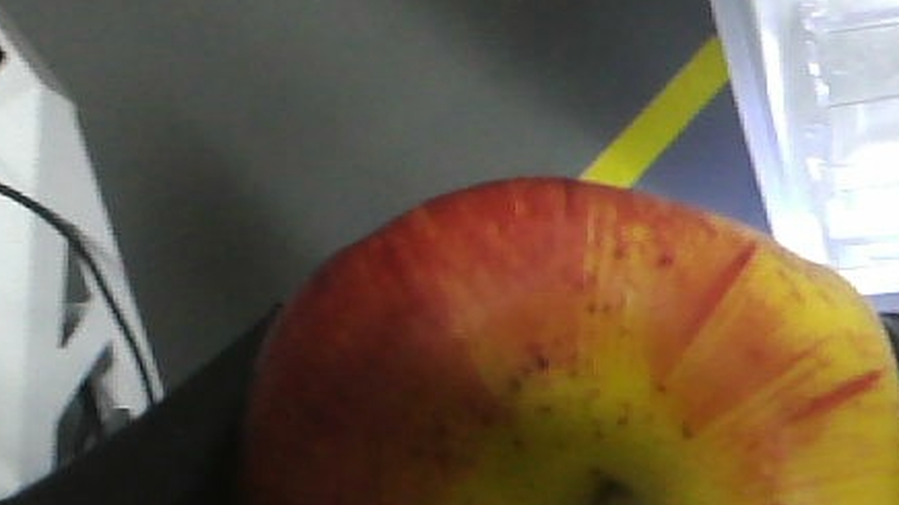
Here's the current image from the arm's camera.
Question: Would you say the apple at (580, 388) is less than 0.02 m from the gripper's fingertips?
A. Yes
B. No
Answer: B

